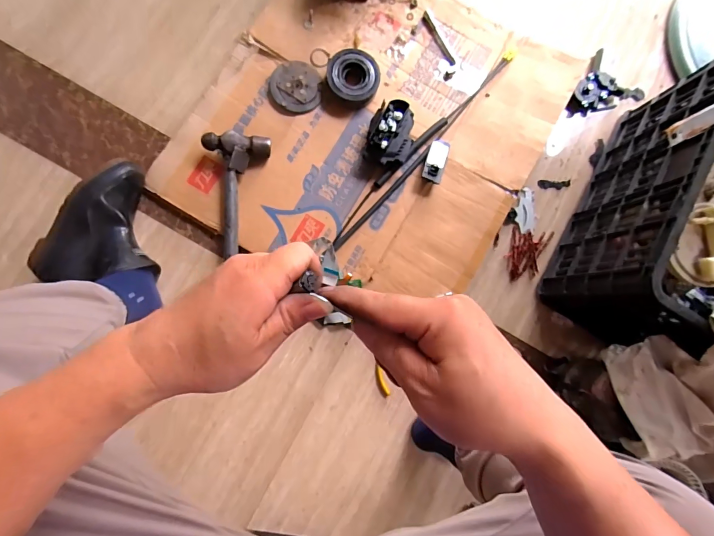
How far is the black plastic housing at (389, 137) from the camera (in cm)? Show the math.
Endpoints: (401, 99), (382, 166)
True size ≈ 13.3 cm
Size in pixels = √((401 − 382)² + (166 − 99)²) = 70 px
Focal length ≈ 380 px
Depth = focal length × true size / size in pixels = 380 × 13.3 / 70 = 72.2 cm
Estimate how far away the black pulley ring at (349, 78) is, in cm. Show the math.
Endpoints: (356, 48), (356, 108)
True size ≈ 11.8 cm
Size in pixels = 108 − 48 = 60 px
Depth = focal length × true size / size in pixels = 380 × 11.8 / 60 = 74.7 cm
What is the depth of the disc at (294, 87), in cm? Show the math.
Endpoints: (294, 60), (294, 114)
True size ≈ 10.6 cm
Size in pixels = 114 − 60 = 54 px
Depth = focal length × true size / size in pixels = 380 × 10.6 / 54 = 74.6 cm
